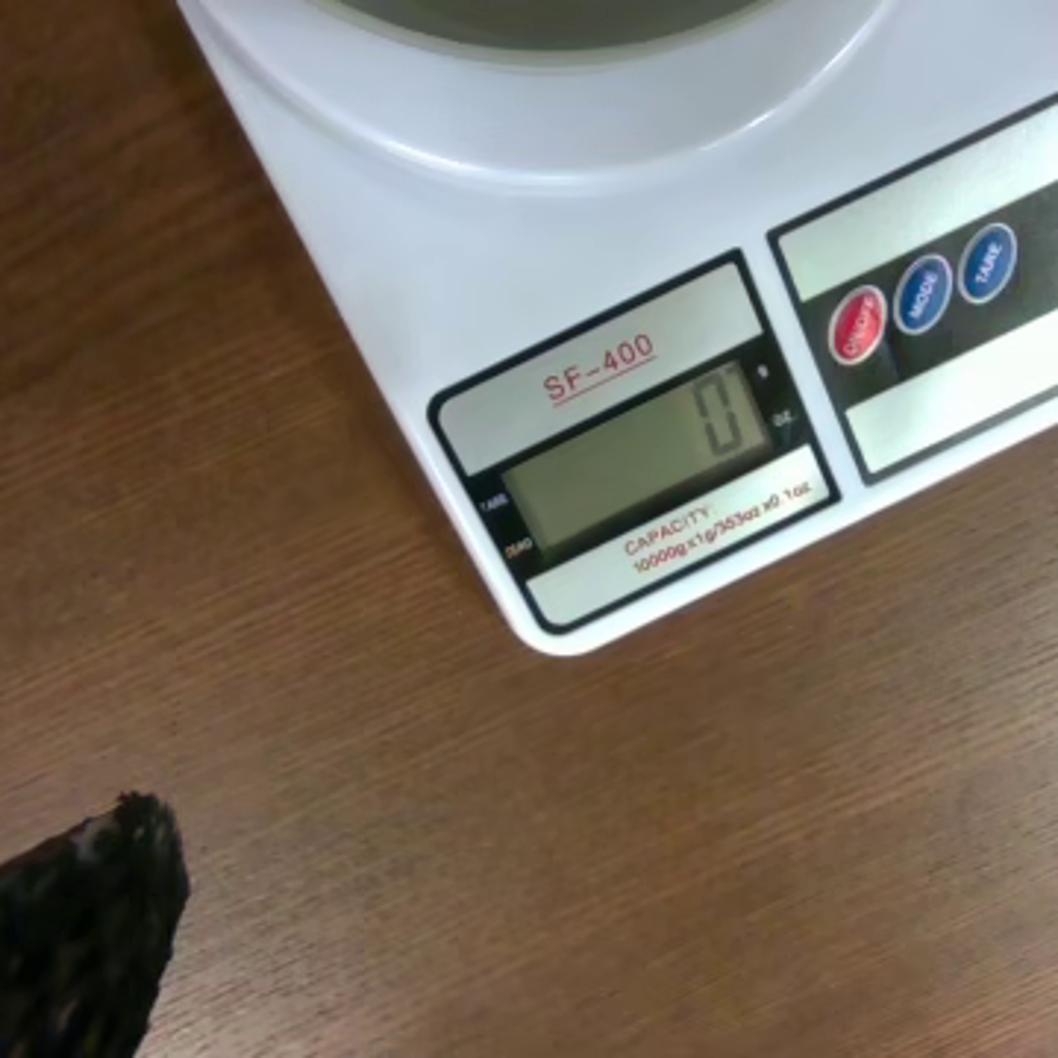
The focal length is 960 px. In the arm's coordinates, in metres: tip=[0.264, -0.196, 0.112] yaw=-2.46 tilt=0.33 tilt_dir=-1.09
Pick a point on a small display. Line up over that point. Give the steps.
Small display: at (689, 436)
Spot straight below the gripper: (608, 628)
Error right in the image ≈ 0.016 m
Error up in the image ≈ 0.040 m
Image right, in the arm's axes = (cos(yaw), sin(yaw)) = (cos(-2.46), sin(-2.46)) = (-0.777, -0.630)
Image up, in the arm's axes = (-sin(yaw), cos(yaw)) = (0.630, -0.777)
Move = error right × image right + error up × image up = 0.016 × (-0.777, -0.630) + 0.040 × (0.630, -0.777) = (0.013, -0.041) m
Target = tip + move = (0.264, -0.196) + (0.013, -0.041) = (0.277, -0.237) m
Length of the move = √(0.013² + (-0.041)²) = 0.043 m
Lined up already (within 0.02 m)? 0.043 ≥ 0.02, so no
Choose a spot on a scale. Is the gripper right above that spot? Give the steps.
Scale: at (727, 239)
Spot straight below the gripper: (608, 628)
Error right in the image ≈ 0.022 m
Error up in the image ≈ 0.078 m
Image right, in the arm's axes = (cos(yaw), sin(yaw)) = (cos(-2.46), sin(-2.46)) = (-0.777, -0.630)
Image up, in the arm's axes = (-sin(yaw), cos(yaw)) = (0.630, -0.777)
Move = error right × image right + error up × image up = 0.022 × (-0.777, -0.630) + 0.078 × (0.630, -0.777) = (0.032, -0.074) m
Target = tip + move = (0.264, -0.196) + (0.032, -0.074) = (0.296, -0.270) m
Length of the move = √(0.032² + (-0.074)²) = 0.081 m
Lined up (within 0.02 m)? 0.081 ≥ 0.02, so no
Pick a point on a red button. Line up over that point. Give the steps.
Red button: at (859, 324)
Spot straight below the gripper: (608, 628)
Error right in the image ≈ 0.049 m
Error up in the image ≈ 0.062 m
Image right, in the arm's axes = (cos(yaw), sin(yaw)) = (cos(-2.46), sin(-2.46)) = (-0.777, -0.630)
Image up, in the arm's axes = (-sin(yaw), cos(yaw)) = (0.630, -0.777)
Move = error right × image right + error up × image up = 0.049 × (-0.777, -0.630) + 0.062 × (0.630, -0.777) = (0.001, -0.079) m
Target = tip + move = (0.264, -0.196) + (0.001, -0.079) = (0.265, -0.275) m
Length of the move = √(0.001² + (-0.079)²) = 0.079 m
Lined up already (within 0.02 m)? 0.079 ≥ 0.02, so no
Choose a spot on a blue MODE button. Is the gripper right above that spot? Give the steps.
Blue MODE button: at (988, 260)
Spot straight below the gripper: (608, 628)
Error right in the image ≈ 0.075 m
Error up in the image ≈ 0.075 m
Image right, in the arm's axes = (cos(yaw), sin(yaw)) = (cos(-2.46), sin(-2.46)) = (-0.777, -0.630)
Image up, in the arm's axes = (-sin(yaw), cos(yaw)) = (0.630, -0.777)
Move = error right × image right + error up × image up = 0.075 × (-0.777, -0.630) + 0.075 × (0.630, -0.777) = (-0.011, -0.106) m
Target = tip + move = (0.264, -0.196) + (-0.011, -0.106) = (0.253, -0.302) m
Length of the move = √((-0.011)² + (-0.106)²) = 0.107 m
Lined up (within 0.02 m)? 0.107 ≥ 0.02, so no
